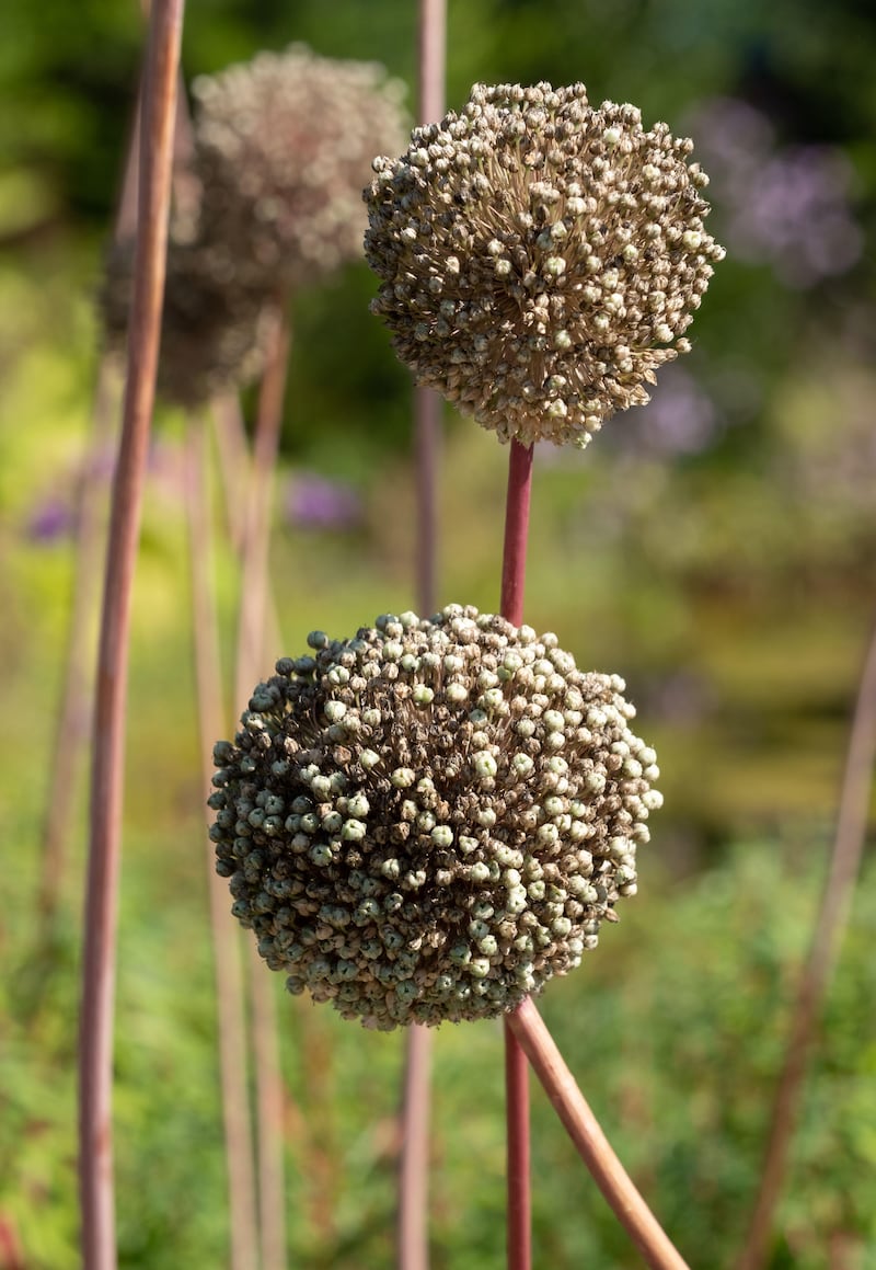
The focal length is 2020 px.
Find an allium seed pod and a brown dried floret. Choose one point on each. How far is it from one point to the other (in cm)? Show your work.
Allium seed pod: at (430, 814), depth ~ 42.1 cm
Brown dried floret: at (539, 256), depth ~ 42.1 cm
Offset in the image plane ~ 11.8 cm
Depth offset = 42.1 - 42.1 = 0.0 cm
Total distance = sqrt(offset in the image plane**2 + depth offset**2) = sqrt(11.8**2 + 0.0**2) = 11.8 cm
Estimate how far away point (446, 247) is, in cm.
42.4
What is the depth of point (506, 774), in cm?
42.5
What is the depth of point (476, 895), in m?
0.423
